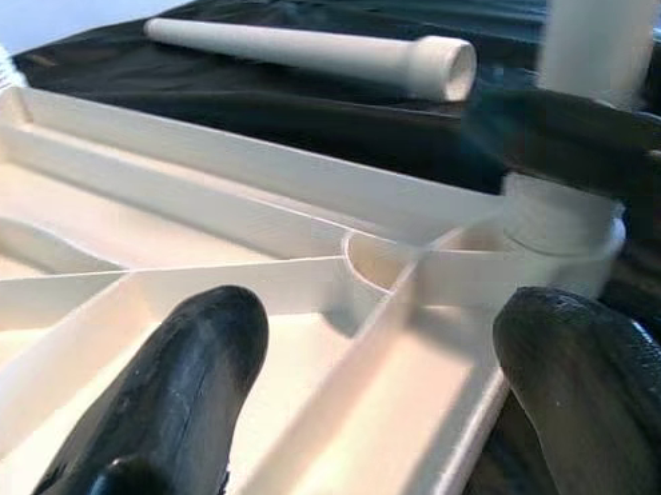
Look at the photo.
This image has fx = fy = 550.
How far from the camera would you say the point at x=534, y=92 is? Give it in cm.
16 centimetres
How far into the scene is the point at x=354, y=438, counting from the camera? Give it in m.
0.17 metres
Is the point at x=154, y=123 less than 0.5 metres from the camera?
yep
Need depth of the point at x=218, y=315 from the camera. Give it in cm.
8 centimetres
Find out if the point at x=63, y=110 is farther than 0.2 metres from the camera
yep
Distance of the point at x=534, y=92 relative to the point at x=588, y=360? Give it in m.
0.11 metres
